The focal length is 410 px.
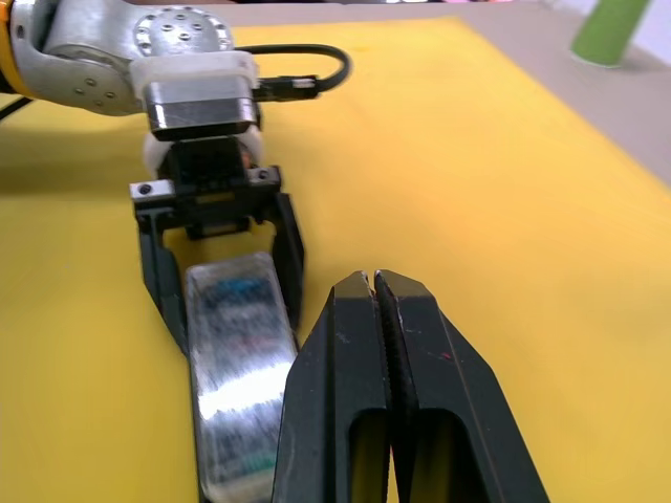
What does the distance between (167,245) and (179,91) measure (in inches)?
4.21

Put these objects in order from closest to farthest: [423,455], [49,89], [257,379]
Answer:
[423,455] → [257,379] → [49,89]

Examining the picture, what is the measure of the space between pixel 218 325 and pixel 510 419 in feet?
0.44

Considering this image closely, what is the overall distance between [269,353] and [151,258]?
0.271 ft

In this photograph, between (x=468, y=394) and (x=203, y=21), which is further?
(x=203, y=21)

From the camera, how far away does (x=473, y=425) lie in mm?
57

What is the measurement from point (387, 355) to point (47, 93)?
0.25m

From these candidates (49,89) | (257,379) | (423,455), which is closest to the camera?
(423,455)

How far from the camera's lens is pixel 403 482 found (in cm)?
6.7

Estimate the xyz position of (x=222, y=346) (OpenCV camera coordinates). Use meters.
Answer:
(-0.045, 0.038, 0.165)

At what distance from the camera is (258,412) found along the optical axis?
0.15 meters

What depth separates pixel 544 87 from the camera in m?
0.44

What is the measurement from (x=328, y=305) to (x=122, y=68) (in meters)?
0.21

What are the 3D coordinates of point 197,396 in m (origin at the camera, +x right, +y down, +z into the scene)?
(-0.051, 0.054, 0.151)

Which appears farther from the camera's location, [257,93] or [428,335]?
[257,93]

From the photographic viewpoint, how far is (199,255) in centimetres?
24.3

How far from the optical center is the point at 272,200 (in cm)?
22.7

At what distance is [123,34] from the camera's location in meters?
0.21

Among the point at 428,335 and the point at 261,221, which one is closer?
the point at 428,335

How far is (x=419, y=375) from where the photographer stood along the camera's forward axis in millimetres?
62

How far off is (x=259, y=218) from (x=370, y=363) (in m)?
0.18

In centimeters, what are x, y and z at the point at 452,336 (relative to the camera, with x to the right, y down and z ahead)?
(2.0, 1.5, 7.1)

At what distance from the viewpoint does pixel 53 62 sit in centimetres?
20.8
